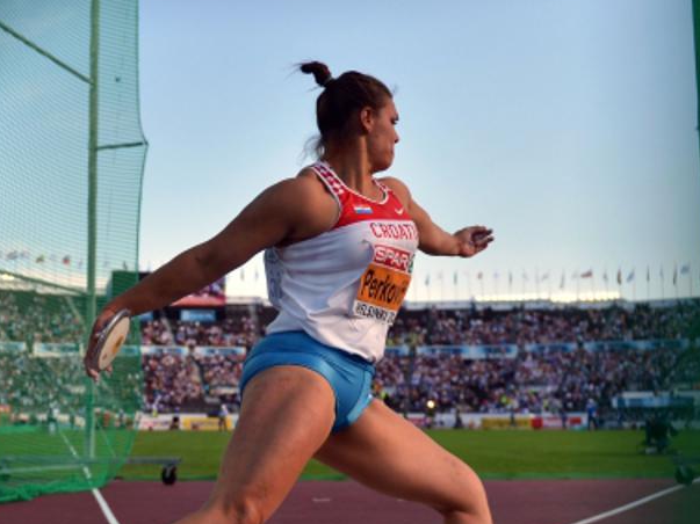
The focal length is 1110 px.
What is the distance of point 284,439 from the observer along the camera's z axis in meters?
2.86

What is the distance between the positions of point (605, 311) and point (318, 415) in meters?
58.2

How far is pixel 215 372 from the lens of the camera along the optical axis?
59116 mm

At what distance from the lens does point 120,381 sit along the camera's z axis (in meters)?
13.5

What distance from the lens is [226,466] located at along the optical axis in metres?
2.86

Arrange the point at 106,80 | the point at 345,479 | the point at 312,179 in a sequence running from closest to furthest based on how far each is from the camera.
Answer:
the point at 312,179
the point at 106,80
the point at 345,479

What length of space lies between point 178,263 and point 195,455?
21260 millimetres

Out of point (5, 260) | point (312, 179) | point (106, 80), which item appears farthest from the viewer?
point (106, 80)

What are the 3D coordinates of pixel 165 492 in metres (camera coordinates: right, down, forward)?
(-2.20, 2.75, 13.04)

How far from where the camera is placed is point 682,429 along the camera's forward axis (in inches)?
1188

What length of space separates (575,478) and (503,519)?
19.8 ft

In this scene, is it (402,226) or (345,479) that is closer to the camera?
(402,226)

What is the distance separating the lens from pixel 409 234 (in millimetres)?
3190

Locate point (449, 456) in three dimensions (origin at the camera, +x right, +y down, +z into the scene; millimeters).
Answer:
(290, 573, 3300)

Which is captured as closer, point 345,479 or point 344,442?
point 344,442

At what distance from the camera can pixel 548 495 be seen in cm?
1280

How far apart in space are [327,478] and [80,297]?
5445mm

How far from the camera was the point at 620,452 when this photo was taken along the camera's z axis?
959 inches

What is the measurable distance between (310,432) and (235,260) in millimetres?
493

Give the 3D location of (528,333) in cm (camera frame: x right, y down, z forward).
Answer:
(965, 393, 6202)

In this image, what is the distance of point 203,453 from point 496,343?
40.1 meters

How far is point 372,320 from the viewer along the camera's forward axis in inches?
122

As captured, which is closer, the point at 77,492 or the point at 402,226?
the point at 402,226
